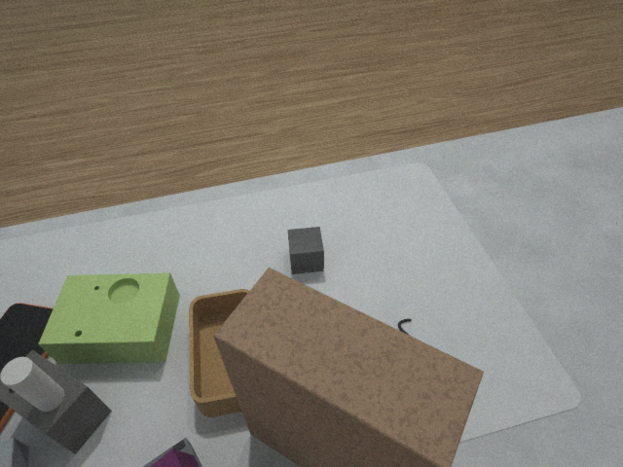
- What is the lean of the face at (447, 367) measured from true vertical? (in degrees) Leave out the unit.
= 90
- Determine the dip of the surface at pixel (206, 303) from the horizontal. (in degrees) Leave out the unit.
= 89
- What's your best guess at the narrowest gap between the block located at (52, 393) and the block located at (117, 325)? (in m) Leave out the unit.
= 0.013
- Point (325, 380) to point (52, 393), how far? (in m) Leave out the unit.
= 0.243
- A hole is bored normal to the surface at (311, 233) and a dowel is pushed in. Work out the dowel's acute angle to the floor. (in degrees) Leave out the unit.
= 90
